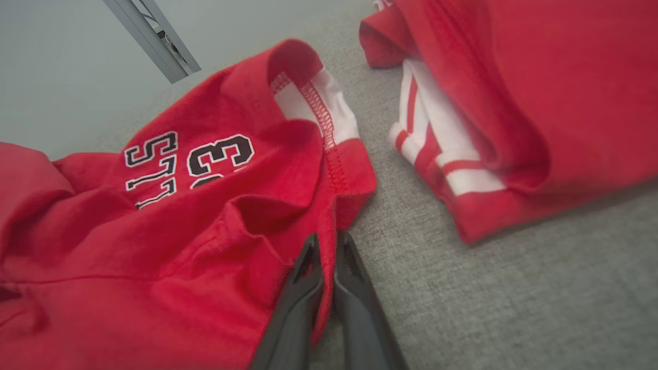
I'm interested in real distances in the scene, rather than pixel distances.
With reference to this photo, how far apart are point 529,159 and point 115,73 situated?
0.730 meters

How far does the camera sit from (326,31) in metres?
0.252

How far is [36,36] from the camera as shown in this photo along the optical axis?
509 mm

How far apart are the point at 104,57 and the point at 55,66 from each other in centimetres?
10.0

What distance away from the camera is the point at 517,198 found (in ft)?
0.310

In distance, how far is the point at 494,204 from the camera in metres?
0.094

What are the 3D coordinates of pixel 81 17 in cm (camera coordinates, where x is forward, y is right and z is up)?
(50.9, -44.4, 30.1)

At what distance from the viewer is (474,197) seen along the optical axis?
0.316 feet

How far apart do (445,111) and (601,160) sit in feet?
0.176

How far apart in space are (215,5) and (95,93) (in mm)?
319

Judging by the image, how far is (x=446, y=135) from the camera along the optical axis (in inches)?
4.42

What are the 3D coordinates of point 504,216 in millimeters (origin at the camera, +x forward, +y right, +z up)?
(93, 58, -10)

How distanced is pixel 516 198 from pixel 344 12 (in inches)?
9.37

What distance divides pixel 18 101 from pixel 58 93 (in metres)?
0.092

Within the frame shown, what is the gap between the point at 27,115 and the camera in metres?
0.596

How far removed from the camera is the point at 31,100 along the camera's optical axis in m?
0.579

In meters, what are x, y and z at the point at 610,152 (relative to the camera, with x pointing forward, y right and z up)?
(0.088, 0.089, 0.011)

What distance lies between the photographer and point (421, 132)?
4.66 inches
